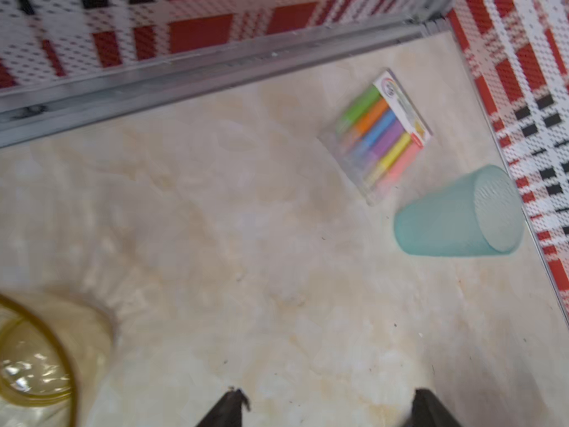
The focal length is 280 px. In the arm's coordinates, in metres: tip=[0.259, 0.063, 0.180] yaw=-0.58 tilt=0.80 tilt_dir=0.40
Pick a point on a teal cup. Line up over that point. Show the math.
Teal cup: at (465, 221)
Where the gripper would land: (226, 341)
Offset right in the image ≈ 0.176 m
Offset up in the image ≈ 0.098 m
Image right, in the arm's axes = (cos(yaw), sin(yaw)) = (cos(-0.58), sin(-0.58)) = (0.836, -0.548)
Image up, in the arm's axes = (-sin(yaw), cos(yaw)) = (0.548, 0.836)
Move = offset right × image right + offset up × image up = 0.176 × (0.836, -0.548) + 0.098 × (0.548, 0.836) = (0.201, -0.015) m
Target = tip + move = (0.259, 0.063) + (0.201, -0.015) = (0.460, 0.048) m
Distance to move = √(0.201² + (-0.015)²) = 0.202 m
Lined up before the move (within 0.02 m)? 0.202 ≥ 0.02, so no
